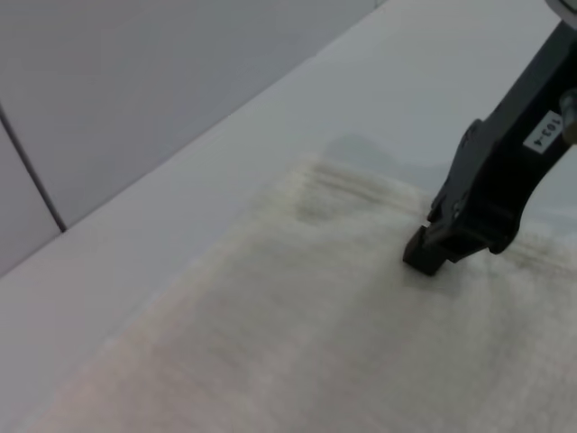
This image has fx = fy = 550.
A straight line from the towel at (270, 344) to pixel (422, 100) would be 25.7 centimetres long.
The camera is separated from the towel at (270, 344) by 29.6 centimetres.
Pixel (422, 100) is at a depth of 45.2 centimetres.
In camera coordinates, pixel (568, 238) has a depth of 32.2 centimetres.
